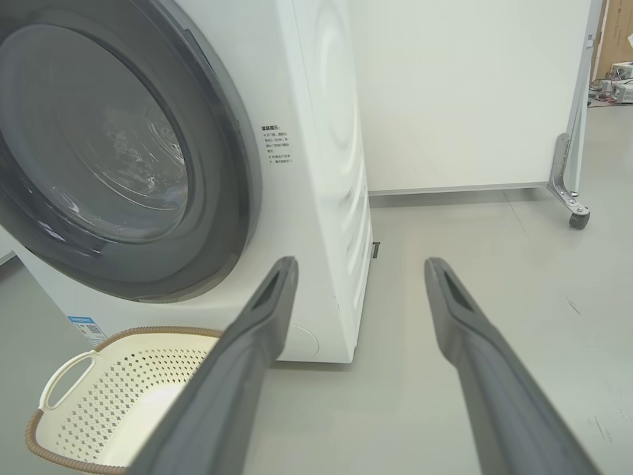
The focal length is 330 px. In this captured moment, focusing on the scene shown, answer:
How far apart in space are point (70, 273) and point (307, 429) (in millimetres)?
476

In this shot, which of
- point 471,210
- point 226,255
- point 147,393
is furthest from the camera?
point 471,210

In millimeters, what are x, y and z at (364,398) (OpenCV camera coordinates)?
(87, 293, 562)

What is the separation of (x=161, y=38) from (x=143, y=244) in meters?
0.297

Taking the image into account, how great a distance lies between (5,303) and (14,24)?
0.995m

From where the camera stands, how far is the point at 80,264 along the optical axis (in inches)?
21.68

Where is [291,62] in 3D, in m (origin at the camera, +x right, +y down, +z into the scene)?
(-0.025, -0.183, 0.354)

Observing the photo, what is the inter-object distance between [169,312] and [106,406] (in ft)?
0.648

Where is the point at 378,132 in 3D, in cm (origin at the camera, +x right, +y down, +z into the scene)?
(19.0, -32.4, 100.6)

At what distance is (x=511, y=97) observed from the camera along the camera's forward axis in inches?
34.22

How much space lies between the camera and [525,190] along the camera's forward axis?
1111 millimetres

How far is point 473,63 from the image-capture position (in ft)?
2.791

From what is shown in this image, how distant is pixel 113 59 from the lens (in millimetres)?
390

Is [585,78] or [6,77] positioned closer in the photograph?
[6,77]

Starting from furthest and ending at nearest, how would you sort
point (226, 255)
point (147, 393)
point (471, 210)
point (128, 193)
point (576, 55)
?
point (471, 210), point (576, 55), point (147, 393), point (128, 193), point (226, 255)

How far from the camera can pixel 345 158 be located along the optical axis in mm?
607

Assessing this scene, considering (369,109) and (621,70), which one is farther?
(621,70)

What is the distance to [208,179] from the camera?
1.354 feet

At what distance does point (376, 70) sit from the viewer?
91.5 cm

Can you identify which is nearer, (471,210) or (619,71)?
(471,210)

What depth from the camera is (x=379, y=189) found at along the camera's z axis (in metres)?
1.104

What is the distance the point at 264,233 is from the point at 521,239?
2.533 ft

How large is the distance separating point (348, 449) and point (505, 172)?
916 mm
